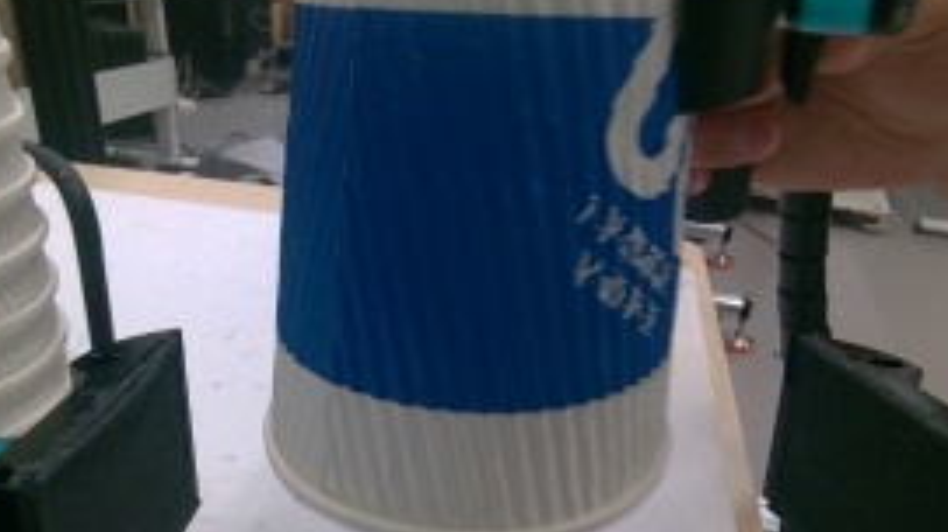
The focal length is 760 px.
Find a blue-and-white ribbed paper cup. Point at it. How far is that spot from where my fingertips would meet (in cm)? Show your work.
Where the fingertips would meet: at (483, 409), depth ~ 11.2 cm
Blue-and-white ribbed paper cup: at (467, 428), depth ~ 10.6 cm
Forward = object depth - fingertip depth = 10.6 - 11.2 = -0.6 cm
Right of the fingertips ~ -0.3 cm
Down from the fingertips ~ 0.2 cm
Total distance = sqrt(forward**2 + right**2 + down**2) = sqrt((-0.6)**2 + (-0.3)**2 + 0.2**2) = 0.7 cm
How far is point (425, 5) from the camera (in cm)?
8.7
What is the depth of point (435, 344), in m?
0.102
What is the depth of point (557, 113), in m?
0.091
